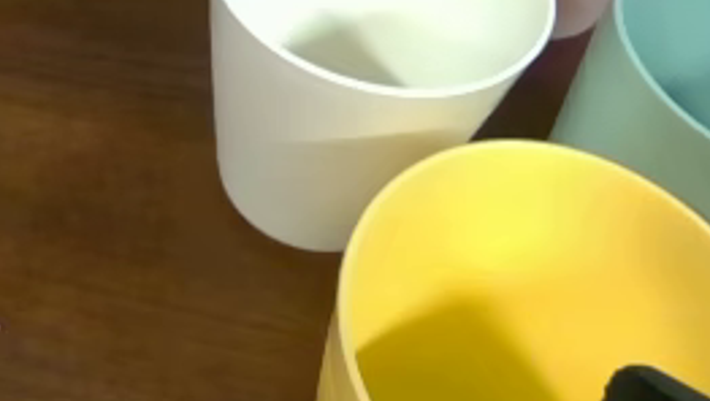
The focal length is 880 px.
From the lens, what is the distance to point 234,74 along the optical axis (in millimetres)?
194

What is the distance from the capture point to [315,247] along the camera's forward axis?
24.4 cm

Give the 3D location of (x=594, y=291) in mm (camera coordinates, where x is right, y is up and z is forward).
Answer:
(47, -18, 193)

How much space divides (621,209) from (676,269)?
1.4cm

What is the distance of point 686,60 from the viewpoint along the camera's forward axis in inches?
10.16

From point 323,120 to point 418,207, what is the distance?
0.096 ft

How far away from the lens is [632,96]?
0.645ft

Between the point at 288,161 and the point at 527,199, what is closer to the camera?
the point at 527,199

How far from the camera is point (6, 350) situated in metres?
0.216

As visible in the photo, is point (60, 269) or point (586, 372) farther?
point (60, 269)

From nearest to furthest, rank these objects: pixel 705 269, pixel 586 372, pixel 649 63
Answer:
1. pixel 705 269
2. pixel 586 372
3. pixel 649 63

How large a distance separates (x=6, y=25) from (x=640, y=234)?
0.663 ft

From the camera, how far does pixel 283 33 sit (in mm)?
243

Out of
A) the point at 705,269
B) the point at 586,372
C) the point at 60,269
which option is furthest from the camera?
the point at 60,269

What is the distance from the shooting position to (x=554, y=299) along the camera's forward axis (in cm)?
20.1

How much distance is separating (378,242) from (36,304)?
0.105 meters

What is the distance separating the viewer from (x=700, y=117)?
27.1 centimetres

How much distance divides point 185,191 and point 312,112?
0.266 ft

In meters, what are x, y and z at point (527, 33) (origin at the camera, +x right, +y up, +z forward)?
(0.037, 0.037, 0.201)

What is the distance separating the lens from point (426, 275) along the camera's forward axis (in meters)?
0.199

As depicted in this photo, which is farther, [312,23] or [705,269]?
[312,23]

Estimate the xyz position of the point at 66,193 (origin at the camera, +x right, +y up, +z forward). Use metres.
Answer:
(-0.083, 0.002, 0.244)

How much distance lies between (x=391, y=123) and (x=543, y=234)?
0.123 ft
